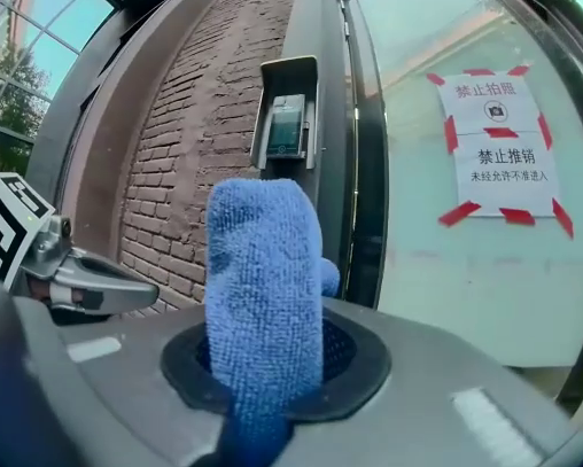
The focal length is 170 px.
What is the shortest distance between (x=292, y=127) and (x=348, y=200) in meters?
0.262

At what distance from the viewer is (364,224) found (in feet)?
1.543

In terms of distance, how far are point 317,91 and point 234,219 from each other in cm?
38.0

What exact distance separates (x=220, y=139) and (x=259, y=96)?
0.210 m

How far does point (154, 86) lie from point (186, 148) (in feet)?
2.078

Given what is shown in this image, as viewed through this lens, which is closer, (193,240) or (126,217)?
(193,240)

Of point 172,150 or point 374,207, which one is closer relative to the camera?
point 374,207

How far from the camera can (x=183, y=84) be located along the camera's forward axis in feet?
1.925

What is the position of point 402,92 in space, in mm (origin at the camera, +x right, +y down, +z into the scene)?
(358, -425, 388)

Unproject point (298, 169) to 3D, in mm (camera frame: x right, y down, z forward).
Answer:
(17, -133, 344)

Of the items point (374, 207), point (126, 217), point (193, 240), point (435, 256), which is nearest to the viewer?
point (435, 256)

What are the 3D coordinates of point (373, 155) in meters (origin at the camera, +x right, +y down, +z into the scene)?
(0.245, -0.223, 0.454)

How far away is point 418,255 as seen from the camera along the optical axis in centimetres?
38.6

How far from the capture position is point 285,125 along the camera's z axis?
322 mm

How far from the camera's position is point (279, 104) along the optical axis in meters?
0.324

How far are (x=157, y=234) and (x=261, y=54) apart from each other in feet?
2.888

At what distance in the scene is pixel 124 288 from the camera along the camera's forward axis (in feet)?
0.390

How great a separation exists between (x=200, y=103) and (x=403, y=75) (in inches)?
30.96

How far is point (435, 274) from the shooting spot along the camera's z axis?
0.356 meters

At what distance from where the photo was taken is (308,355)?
6.1cm

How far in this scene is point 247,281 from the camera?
5.6 cm

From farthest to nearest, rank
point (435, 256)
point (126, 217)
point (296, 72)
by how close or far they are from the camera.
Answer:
point (126, 217) → point (435, 256) → point (296, 72)
